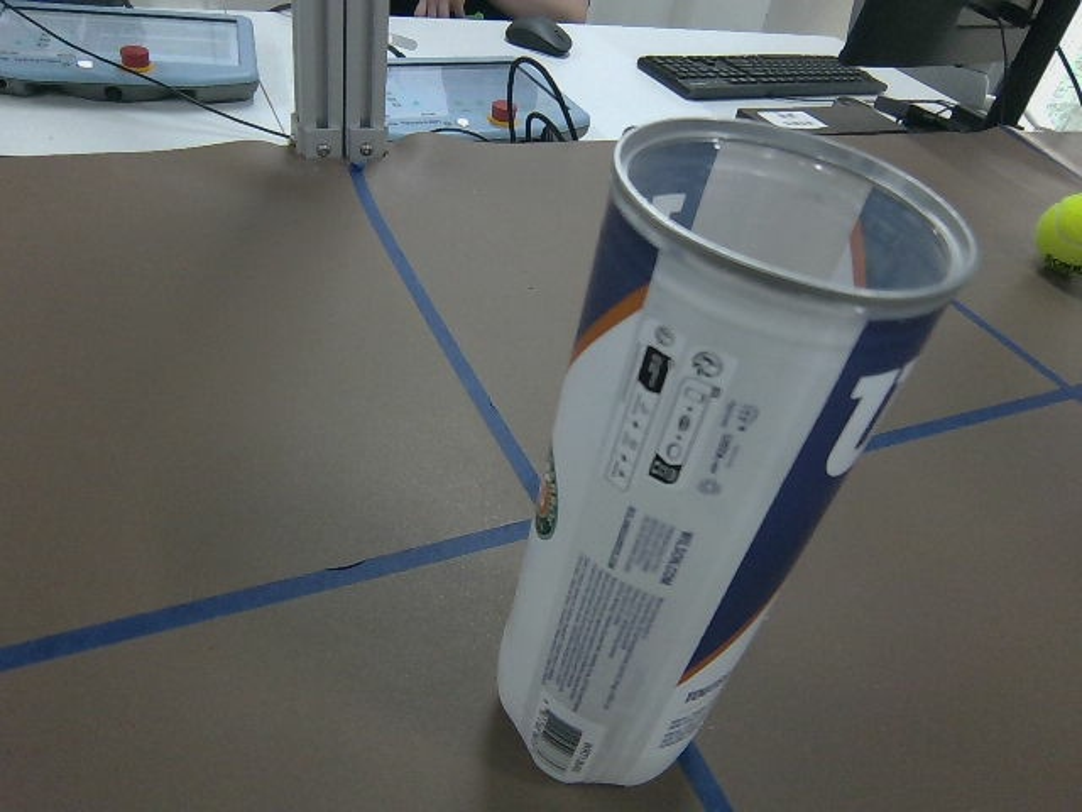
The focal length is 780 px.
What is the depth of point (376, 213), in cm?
55.1
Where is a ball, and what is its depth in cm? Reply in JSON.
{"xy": [1057, 235], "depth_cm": 64.9}
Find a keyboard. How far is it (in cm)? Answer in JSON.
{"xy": [761, 75], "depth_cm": 126.2}
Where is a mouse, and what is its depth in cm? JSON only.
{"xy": [528, 32], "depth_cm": 121.6}
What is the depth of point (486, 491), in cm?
37.3
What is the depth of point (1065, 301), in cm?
62.8
